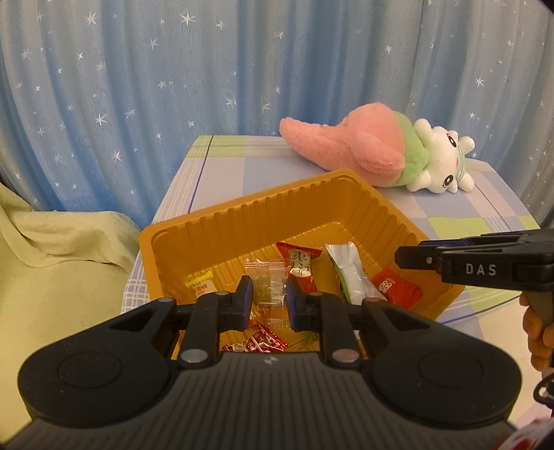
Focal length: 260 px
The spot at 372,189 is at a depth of 304 millimetres.
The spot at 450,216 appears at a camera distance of 374 millimetres.
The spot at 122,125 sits 546 millimetres from the camera.
